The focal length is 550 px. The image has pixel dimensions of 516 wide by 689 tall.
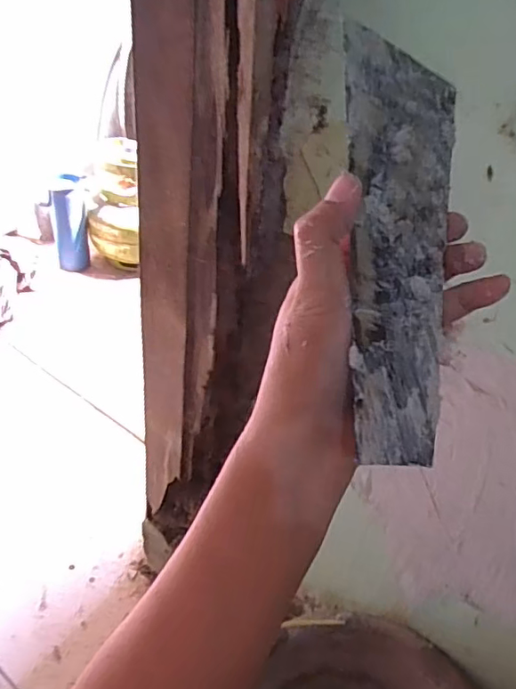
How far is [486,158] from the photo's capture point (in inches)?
13.43

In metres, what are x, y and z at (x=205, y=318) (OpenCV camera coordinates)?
(-0.046, -0.023, 0.490)

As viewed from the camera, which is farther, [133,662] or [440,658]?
[440,658]

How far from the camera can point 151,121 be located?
42.0cm

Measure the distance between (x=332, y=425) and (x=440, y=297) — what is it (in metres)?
0.089

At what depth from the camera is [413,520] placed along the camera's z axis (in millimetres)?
525

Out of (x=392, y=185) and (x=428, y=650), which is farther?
(x=428, y=650)

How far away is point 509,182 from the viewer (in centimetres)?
33.8

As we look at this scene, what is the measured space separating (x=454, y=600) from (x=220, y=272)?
396mm

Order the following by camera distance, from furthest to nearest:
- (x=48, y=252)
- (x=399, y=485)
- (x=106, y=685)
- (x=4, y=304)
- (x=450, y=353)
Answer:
1. (x=48, y=252)
2. (x=4, y=304)
3. (x=399, y=485)
4. (x=450, y=353)
5. (x=106, y=685)

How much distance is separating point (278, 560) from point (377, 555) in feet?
1.195

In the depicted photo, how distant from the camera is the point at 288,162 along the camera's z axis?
1.383 ft

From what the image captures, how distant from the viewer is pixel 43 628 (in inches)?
31.04

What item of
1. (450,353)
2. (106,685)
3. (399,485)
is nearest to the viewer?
(106,685)

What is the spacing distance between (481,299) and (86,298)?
1.335m

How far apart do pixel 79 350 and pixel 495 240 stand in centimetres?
128.7

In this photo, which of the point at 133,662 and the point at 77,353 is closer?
the point at 133,662

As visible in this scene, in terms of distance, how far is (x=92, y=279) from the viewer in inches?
58.23

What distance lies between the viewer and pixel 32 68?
132.3 centimetres

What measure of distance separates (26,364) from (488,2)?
3.984 ft

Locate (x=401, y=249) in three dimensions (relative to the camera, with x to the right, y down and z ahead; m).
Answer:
(0.070, -0.046, 0.269)

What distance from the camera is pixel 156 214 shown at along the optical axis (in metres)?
0.450

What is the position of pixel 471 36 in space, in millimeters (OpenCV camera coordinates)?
(123, -178, 319)
